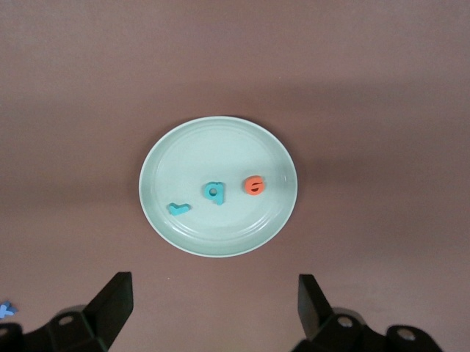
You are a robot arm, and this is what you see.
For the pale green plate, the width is 197 mm.
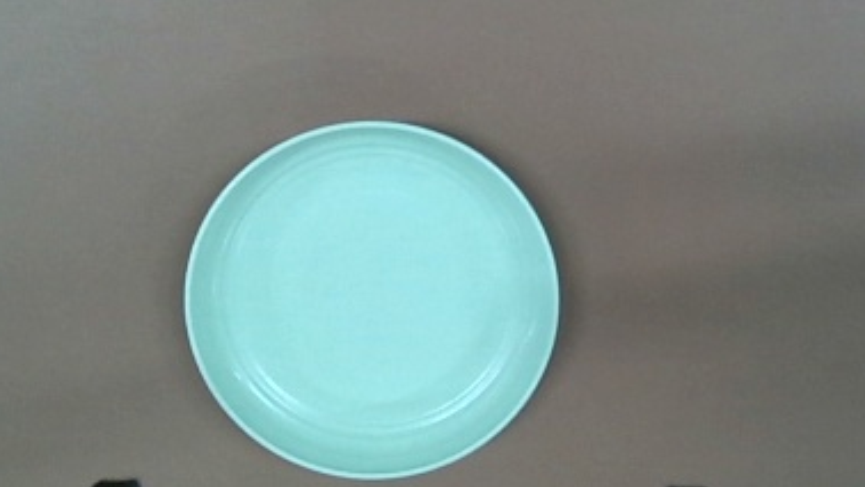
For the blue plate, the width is 198 mm.
